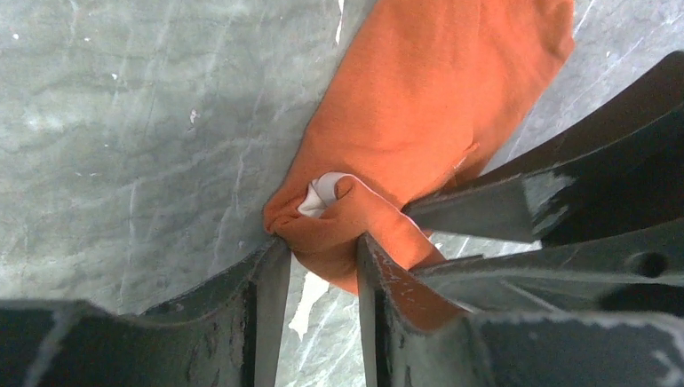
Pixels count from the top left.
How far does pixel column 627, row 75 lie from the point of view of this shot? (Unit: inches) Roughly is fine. Around 11 inches.
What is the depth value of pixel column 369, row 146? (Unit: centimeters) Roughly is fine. Its depth is about 14 centimeters.
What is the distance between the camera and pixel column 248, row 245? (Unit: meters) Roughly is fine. Estimated at 0.14 meters.
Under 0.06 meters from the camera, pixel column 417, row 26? No
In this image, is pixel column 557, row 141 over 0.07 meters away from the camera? Yes
